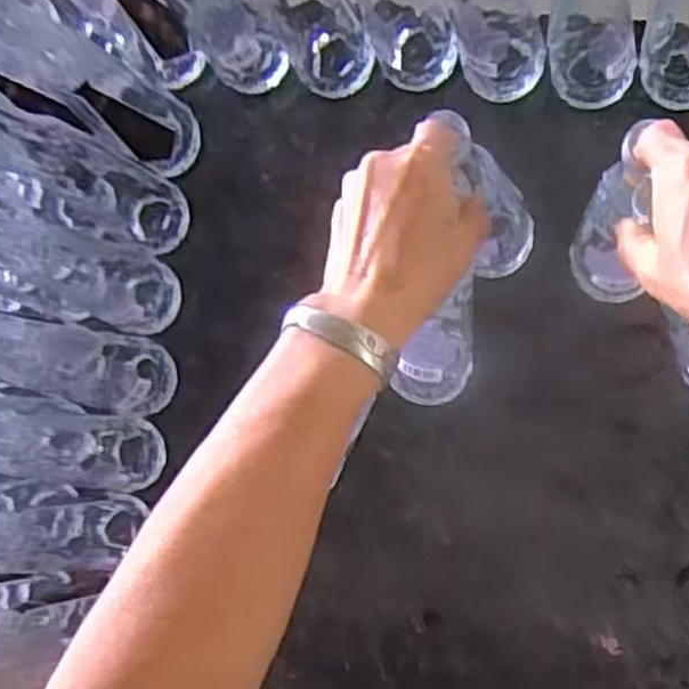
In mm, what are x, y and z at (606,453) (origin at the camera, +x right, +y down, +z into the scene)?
(213, 87, 567)

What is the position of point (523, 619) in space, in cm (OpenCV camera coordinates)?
(15.1, 23.6, 58.5)

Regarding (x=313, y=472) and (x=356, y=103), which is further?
(x=356, y=103)

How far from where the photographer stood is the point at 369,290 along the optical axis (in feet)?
1.179

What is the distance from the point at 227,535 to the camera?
0.300m

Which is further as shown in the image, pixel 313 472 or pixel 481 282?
pixel 481 282

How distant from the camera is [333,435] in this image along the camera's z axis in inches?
13.25

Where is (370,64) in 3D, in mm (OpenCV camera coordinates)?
(32, -231, 709)

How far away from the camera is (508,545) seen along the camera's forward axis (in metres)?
0.602

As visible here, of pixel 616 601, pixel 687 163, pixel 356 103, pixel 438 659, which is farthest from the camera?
pixel 356 103

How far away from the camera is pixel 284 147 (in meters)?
0.731

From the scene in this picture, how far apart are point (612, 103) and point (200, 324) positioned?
0.407 metres

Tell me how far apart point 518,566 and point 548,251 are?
265 millimetres

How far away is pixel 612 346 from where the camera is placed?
57.4 cm

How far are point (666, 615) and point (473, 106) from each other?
462 millimetres

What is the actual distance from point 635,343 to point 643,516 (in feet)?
0.457

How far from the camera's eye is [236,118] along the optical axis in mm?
741

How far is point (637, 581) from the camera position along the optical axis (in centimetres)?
54.6

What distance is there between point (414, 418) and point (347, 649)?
216mm

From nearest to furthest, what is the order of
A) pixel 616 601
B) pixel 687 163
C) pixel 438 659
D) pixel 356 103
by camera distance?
pixel 687 163 < pixel 616 601 < pixel 438 659 < pixel 356 103

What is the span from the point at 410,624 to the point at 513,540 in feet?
0.397

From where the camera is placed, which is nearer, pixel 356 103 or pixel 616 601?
pixel 616 601

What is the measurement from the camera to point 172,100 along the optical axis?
750 millimetres
